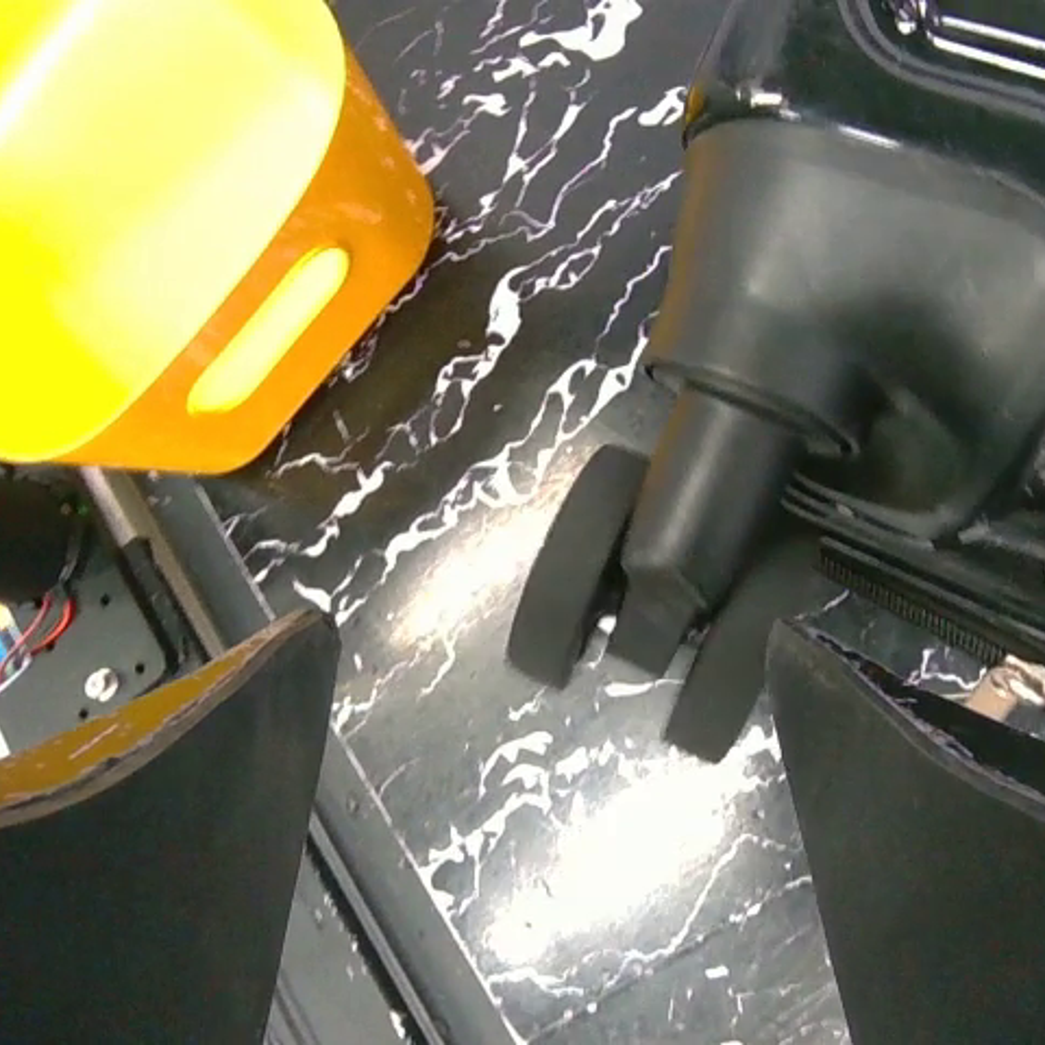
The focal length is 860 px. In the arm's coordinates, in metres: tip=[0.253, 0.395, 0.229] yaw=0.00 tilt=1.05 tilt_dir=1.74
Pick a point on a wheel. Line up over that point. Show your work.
Wheel: pixel (573, 582)
Where the gripper would land: (570, 644)
Error right in the image ≈ 0.001 m
Error up in the image ≈ 0.011 m
Image right, in the arm's axes = (cos(yaw), sin(yaw)) = (cos(0.00), sin(0.00)) = (1.000, 0.000)
Image up, in the arm's axes = (-sin(yaw), cos(yaw)) = (0.000, 1.000)
Move = error right × image right + error up × image up = 0.001 × (1.000, 0.000) + 0.011 × (0.000, 1.000) = (0.001, 0.011) m
Target = tip + move = (0.253, 0.395) + (0.001, 0.011) = (0.254, 0.406) m
Length of the move = √(0.001² + 0.011²) = 0.011 m
Lined up before moving (within 0.02 m)? 0.011 < 0.02, so yes
